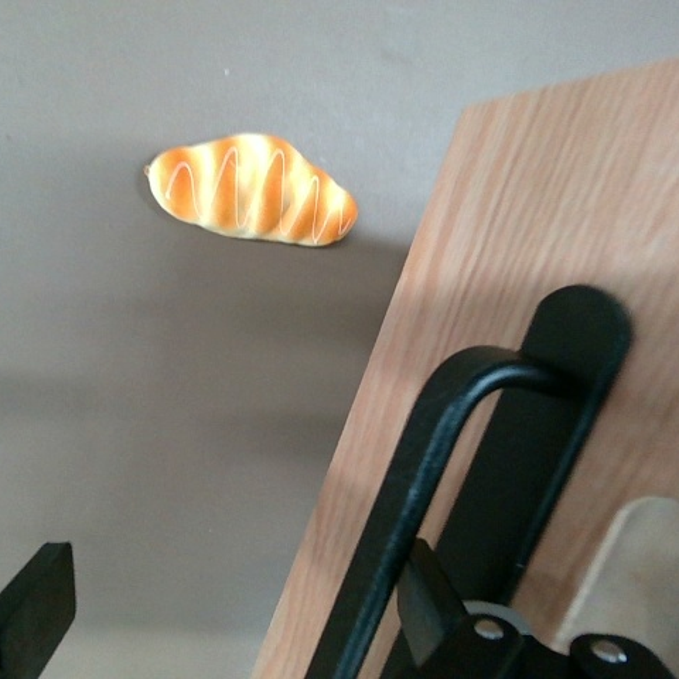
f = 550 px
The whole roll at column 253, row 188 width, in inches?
2.4
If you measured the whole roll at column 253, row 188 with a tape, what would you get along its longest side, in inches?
5.2
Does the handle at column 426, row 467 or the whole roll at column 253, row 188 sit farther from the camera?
whole roll
